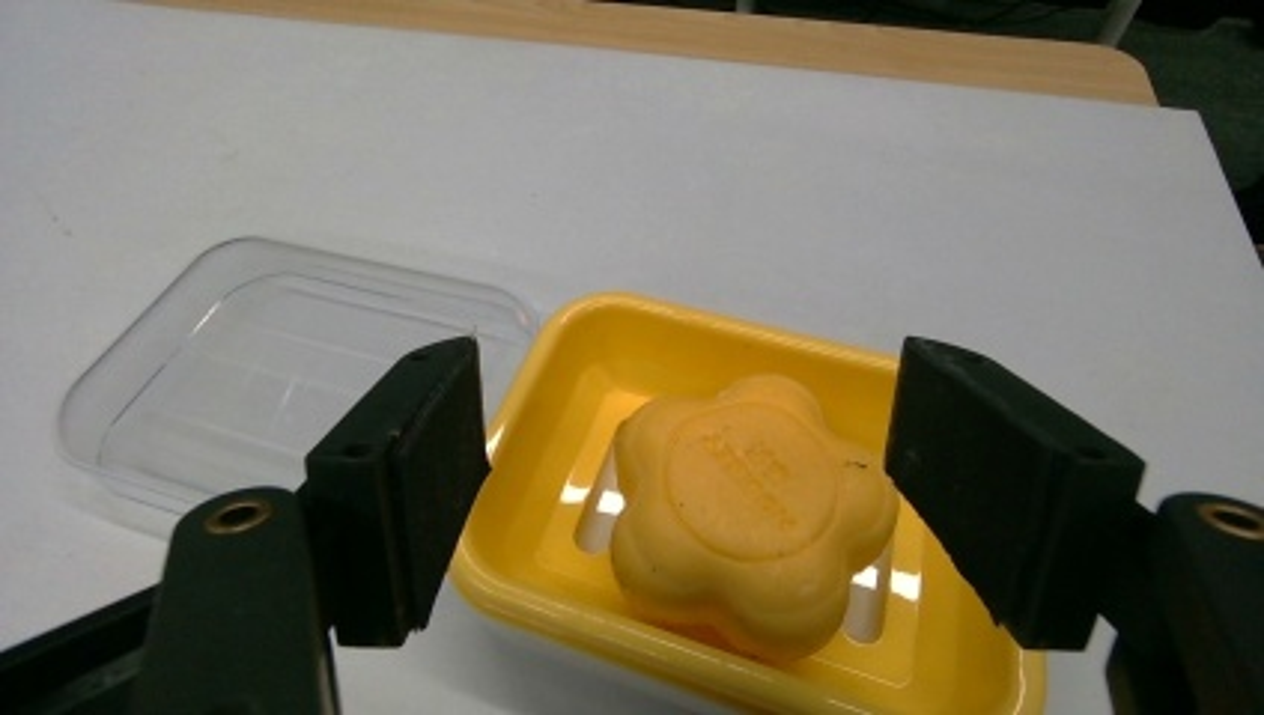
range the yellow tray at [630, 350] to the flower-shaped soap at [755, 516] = 7.2 centimeters
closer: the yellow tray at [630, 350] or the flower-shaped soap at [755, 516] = the flower-shaped soap
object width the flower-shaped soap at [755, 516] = 6.0 centimeters
